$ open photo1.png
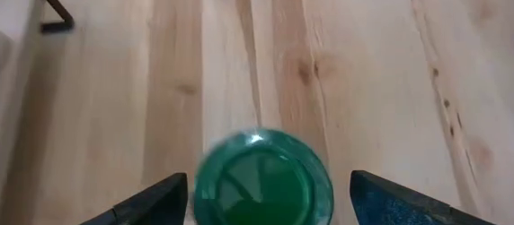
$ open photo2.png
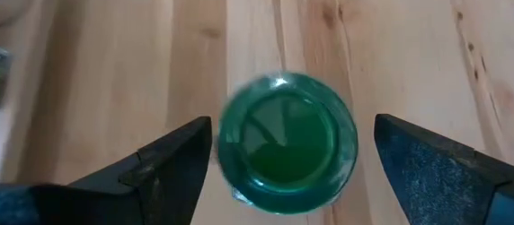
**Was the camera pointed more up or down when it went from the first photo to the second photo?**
Down

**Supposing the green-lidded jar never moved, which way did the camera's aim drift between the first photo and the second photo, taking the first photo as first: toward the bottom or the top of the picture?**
The bottom

